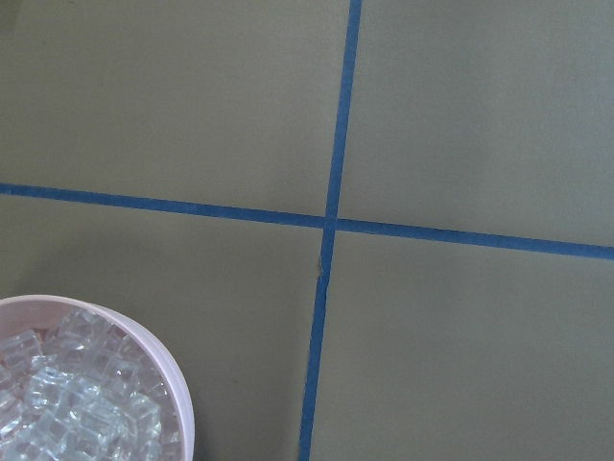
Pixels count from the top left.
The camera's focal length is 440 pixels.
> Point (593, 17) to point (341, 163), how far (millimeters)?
246 mm
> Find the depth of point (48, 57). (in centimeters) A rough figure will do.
41 cm
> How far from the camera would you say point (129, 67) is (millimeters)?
401 mm
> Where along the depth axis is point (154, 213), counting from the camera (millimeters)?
387 mm
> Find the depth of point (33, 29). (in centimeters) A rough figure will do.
41 cm
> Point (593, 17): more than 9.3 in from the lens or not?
yep
